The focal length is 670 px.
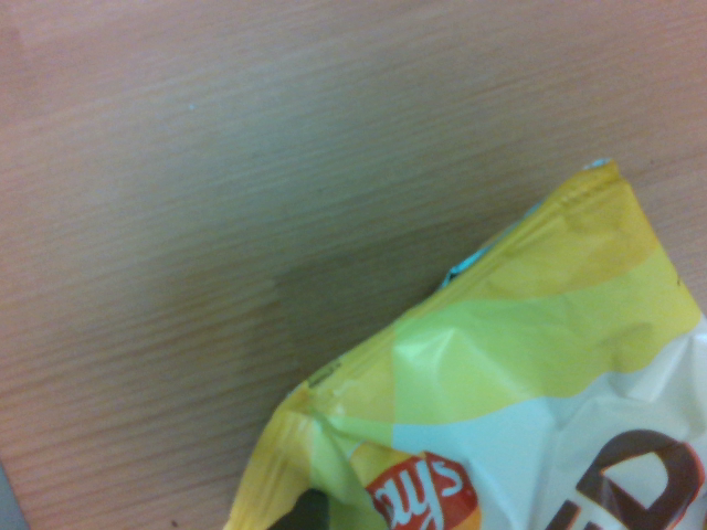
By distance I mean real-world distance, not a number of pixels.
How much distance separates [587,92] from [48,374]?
0.142 metres

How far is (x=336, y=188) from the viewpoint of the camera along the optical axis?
15.7 cm

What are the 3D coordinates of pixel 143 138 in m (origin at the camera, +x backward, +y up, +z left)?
(-0.153, 0.027, 0.048)

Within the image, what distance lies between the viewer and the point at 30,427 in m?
0.159

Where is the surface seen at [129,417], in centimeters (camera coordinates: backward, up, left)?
(-16.0, -3.8, 5.3)

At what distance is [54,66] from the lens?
0.492 ft

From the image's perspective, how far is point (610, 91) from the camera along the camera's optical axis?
0.519ft

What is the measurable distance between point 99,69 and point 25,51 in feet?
0.053

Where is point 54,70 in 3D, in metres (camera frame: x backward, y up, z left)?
(-0.150, 0.042, 0.067)

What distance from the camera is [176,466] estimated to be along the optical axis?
162 millimetres

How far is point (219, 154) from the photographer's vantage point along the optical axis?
0.154 m

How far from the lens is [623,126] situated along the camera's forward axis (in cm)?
15.9

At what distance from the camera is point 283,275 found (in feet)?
0.518

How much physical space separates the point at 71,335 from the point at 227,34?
0.255 feet

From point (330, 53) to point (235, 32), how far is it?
0.071 feet

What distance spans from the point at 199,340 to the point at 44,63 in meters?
0.071

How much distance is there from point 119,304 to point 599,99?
0.399ft

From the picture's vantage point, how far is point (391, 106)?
156mm
